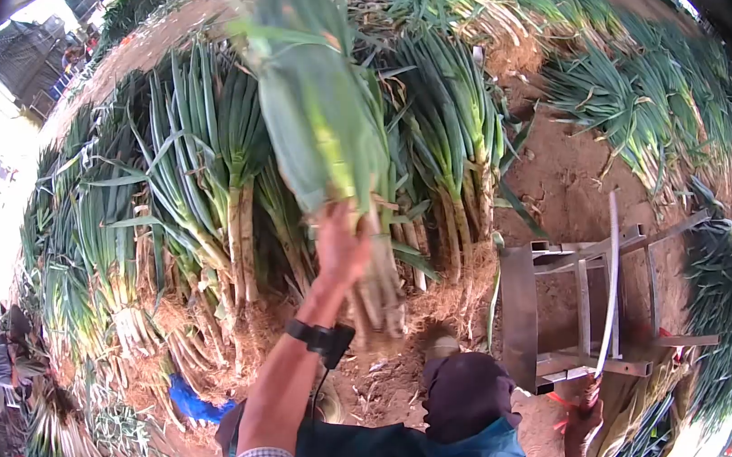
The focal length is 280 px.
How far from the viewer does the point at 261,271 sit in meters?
0.634

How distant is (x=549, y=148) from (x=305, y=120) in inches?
35.62

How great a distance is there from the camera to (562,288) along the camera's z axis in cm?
74.3

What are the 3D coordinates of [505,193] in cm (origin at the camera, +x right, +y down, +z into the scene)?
(44.3, -11.3, 80.4)

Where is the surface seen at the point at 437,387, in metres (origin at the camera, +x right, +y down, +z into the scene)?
(0.096, 0.215, 0.325)

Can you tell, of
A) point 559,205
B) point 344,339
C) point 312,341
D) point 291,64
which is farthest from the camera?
point 559,205

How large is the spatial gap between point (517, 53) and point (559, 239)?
2.592 ft

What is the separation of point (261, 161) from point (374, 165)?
11.24 inches

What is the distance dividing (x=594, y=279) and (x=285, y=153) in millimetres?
1073

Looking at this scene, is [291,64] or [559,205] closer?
[291,64]

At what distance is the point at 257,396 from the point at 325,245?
23.0 cm

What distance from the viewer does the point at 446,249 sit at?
2.347 ft

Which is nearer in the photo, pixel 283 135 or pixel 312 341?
pixel 312 341

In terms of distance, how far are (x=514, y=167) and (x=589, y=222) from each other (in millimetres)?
365

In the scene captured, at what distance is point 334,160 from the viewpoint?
48.4cm

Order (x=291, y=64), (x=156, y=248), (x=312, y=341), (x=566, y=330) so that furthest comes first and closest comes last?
(x=566, y=330) > (x=156, y=248) > (x=291, y=64) > (x=312, y=341)

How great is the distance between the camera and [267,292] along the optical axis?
0.623 m

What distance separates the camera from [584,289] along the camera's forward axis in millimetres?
548

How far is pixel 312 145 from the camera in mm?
480

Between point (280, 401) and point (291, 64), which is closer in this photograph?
point (280, 401)

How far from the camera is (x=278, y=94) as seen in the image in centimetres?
48.8

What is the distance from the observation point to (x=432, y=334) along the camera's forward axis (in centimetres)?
74.3

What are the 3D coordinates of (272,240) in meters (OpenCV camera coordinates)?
(-0.236, 0.030, 0.672)
